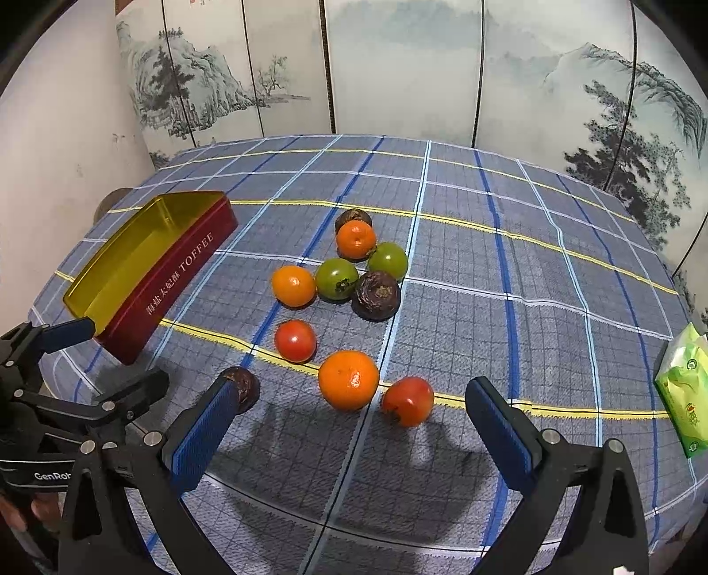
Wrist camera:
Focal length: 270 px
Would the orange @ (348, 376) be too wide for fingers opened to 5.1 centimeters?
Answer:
no
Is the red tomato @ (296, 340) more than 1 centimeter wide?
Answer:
yes
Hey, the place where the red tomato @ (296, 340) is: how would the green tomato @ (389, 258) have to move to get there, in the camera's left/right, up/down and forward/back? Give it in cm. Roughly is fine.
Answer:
left: 7 centimeters, then down: 6 centimeters, then back: 4 centimeters
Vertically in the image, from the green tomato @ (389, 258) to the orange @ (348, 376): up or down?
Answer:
down
